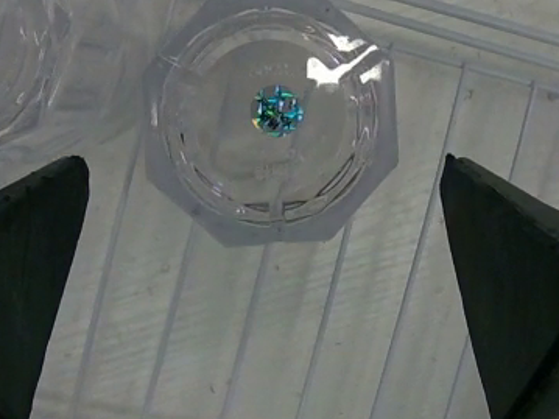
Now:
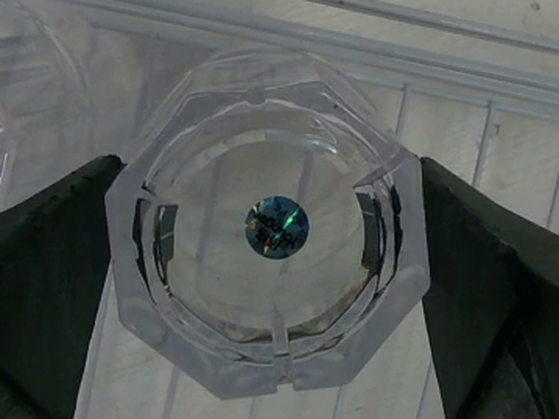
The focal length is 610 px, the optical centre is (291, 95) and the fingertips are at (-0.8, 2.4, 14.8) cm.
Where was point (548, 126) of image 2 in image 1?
[514, 92]
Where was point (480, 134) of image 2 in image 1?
[454, 94]
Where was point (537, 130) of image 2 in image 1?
[505, 96]
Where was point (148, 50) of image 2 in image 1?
[169, 7]
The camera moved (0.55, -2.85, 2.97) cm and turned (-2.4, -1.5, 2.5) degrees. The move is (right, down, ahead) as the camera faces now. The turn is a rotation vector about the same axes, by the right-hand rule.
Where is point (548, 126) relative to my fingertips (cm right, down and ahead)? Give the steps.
In image 1: (514, 92)
Lens distortion: small
Without the rotation = (514, 92) rotated by (2.4, 1.5, -2.5) degrees = (532, 56)
Parallax in y = 56 - 126 = -70 px
Pixels from centre = 56 - 95 = -39 px
Depth = (focal length * move down - pixels from centre * move ahead) / parallax = (610 * (-2.85) - (-39) * 2.97) / (-70) = (-1738.5 - (-115.83)) / (-70) = -1622.67 / (-70) = 23.2 cm
Right of the camera = (x - centre x) * depth / focal length = (548 - 291) * 23.2 / 610 = 9.8 cm
Down from the camera = (y - centre y) * depth / focal length = (126 - 95) * 23.2 / 610 = 1.2 cm
Offset = (right, down, depth) - fingertips = (9.8, 1.2, 23.2) - (-0.8, 2.4, 14.8) = (10.6, -1.2, 8.4) cm
Is that point where the fingertips would close? no
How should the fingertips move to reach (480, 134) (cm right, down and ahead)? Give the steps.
In image 1: (454, 94)
Lens distortion: small
Without the rotation = (454, 94) rotated by (2.4, 1.5, -2.5) degrees = (471, 61)
Parallax in y = 61 - 134 = -73 px
Pixels from centre = 61 - 95 = -34 px
Depth = (focal length * move down - pixels from centre * move ahead) / parallax = (610 * (-2.85) - (-34) * 2.97) / (-73) = (-1738.5 - (-100.98)) / (-73) = -1637.52 / (-73) = 22.4 cm
Right of the camera = (x - centre x) * depth / focal length = (480 - 291) * 22.4 / 610 = 6.9 cm
Down from the camera = (y - centre y) * depth / focal length = (134 - 95) * 22.4 / 610 = 1.4 cm
Offset = (right, down, depth) - fingertips = (6.9, 1.4, 22.4) - (-0.8, 2.4, 14.8) = (7.7, -1.0, 7.6) cm
Is that point where the fingertips would close? no
